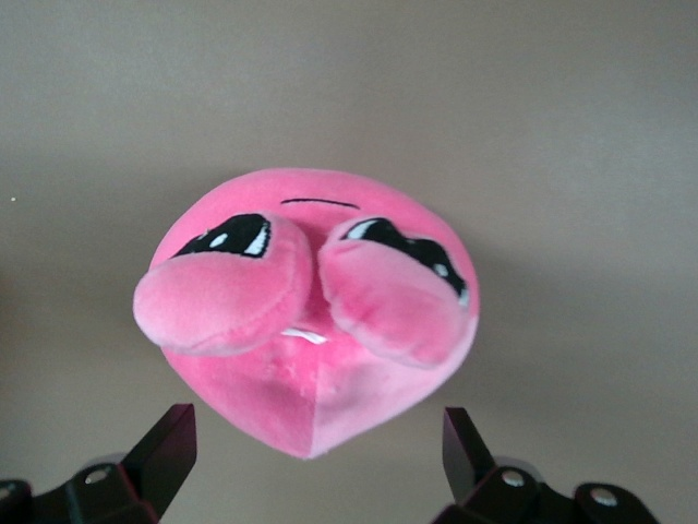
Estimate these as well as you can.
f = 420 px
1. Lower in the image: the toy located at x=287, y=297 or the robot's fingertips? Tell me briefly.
In the image, the robot's fingertips appear lower than the toy located at x=287, y=297.
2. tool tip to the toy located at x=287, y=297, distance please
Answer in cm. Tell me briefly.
The distance separating the toy located at x=287, y=297 from the fingertips is 6 cm.
